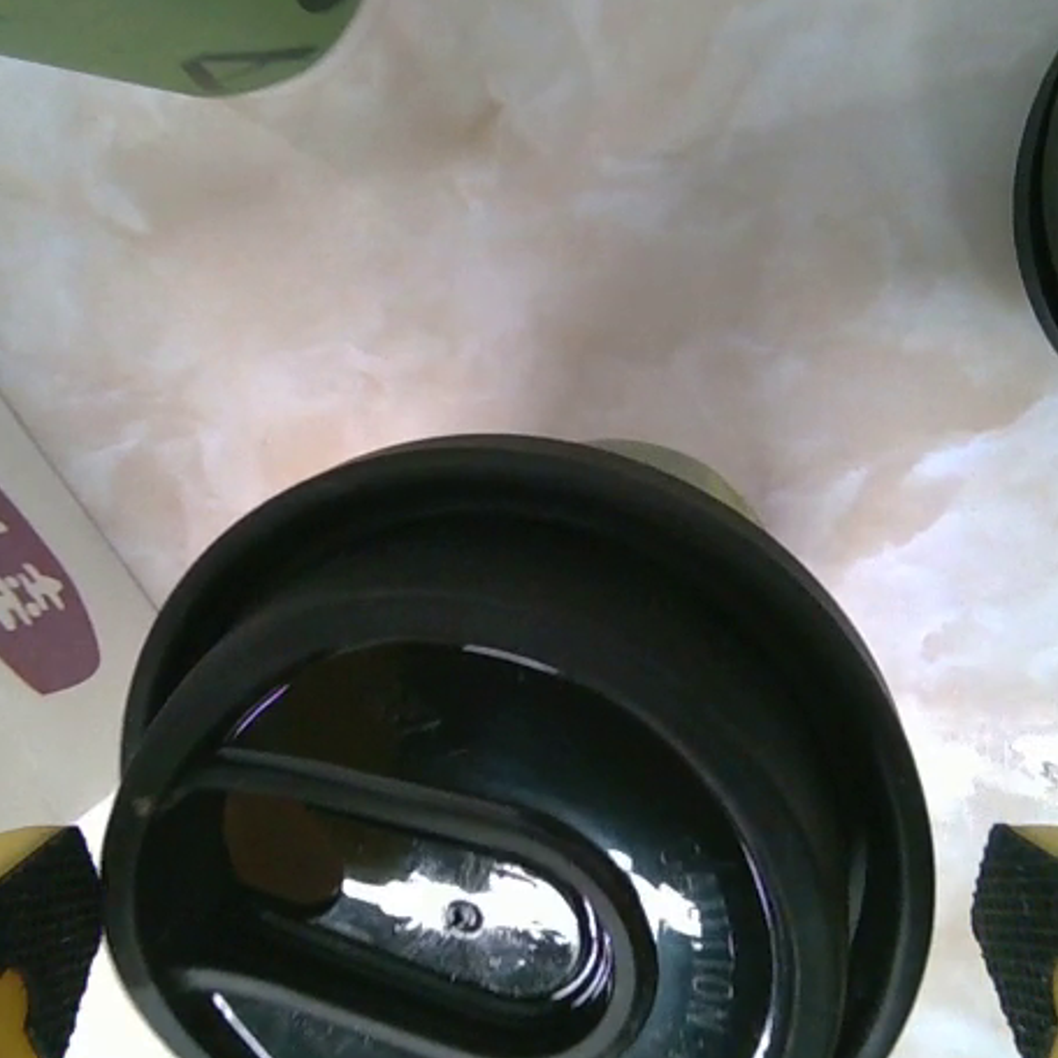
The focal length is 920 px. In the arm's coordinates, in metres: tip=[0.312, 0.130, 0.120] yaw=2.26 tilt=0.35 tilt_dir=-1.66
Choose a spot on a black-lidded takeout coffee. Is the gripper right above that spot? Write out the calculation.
Black-lidded takeout coffee: pixel (511, 773)
Going straight down, the gripper lands at: (540, 872)
Offset right in the picture ~ -0.002 m
Offset up in the picture ~ 0.011 m
Picture right, in the arm's axes = (cos(yaw), sin(yaw)) = (cos(2.26), sin(2.26)) = (-0.636, 0.772)
Picture up, in the arm's axes = (-sin(yaw), cos(yaw)) = (-0.772, -0.636)
Move = offset right * picture right + offset up * picture up = -0.002 * (-0.636, 0.772) + 0.011 * (-0.772, -0.636) = (-0.007, -0.009) m
New position = tip + move = (0.312, 0.130) + (-0.007, -0.009) = (0.305, 0.121) m
Distance to move = sqrt((-0.007)**2 + (-0.009)**2) = 0.011 m
Lined up (within 0.02 m)? 0.011 < 0.02, so yes
